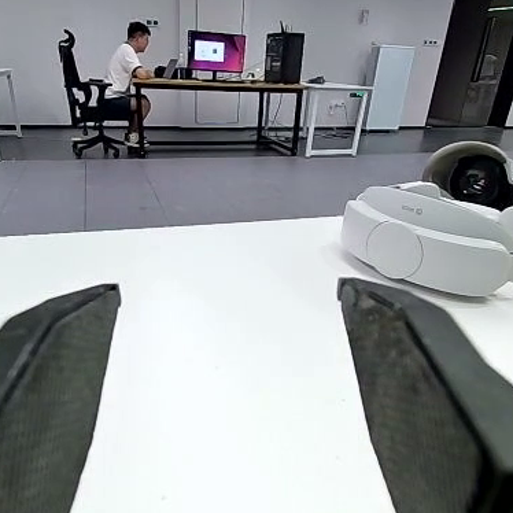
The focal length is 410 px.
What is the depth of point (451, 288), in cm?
34.5
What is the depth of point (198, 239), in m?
0.416
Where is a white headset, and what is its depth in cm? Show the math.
Pixel: (423, 239)
Opposite edges: (447, 292), (469, 204)
Span in the image = √((469 − 447)² + (292 − 204)²) = 91 px
Actual span ≈ 8.0 cm
Distance = focal length × actual span ÷ span in the image = 410 × 8.0 ÷ 91 = 36.0 cm
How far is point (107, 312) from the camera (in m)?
0.093
